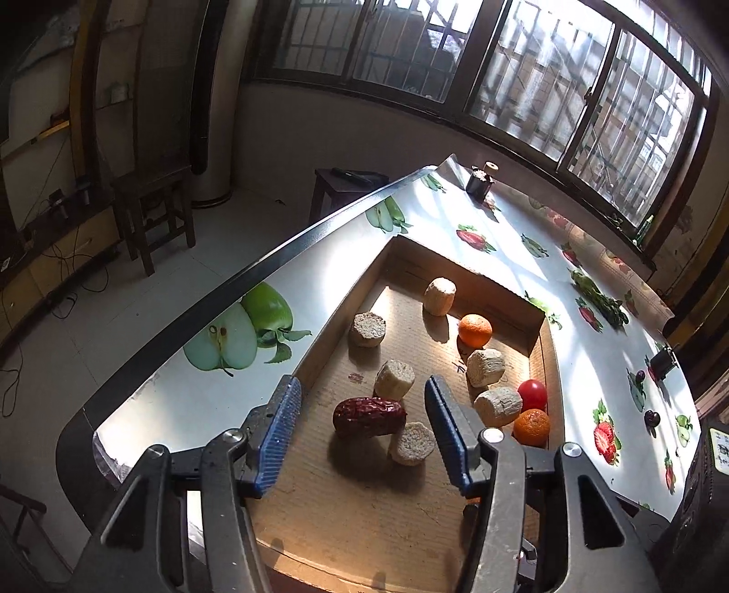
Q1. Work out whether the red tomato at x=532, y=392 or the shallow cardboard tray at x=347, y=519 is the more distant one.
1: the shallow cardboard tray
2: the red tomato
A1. 2: the red tomato

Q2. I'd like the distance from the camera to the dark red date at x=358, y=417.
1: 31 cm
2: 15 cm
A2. 2: 15 cm

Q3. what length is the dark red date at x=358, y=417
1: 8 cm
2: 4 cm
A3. 2: 4 cm

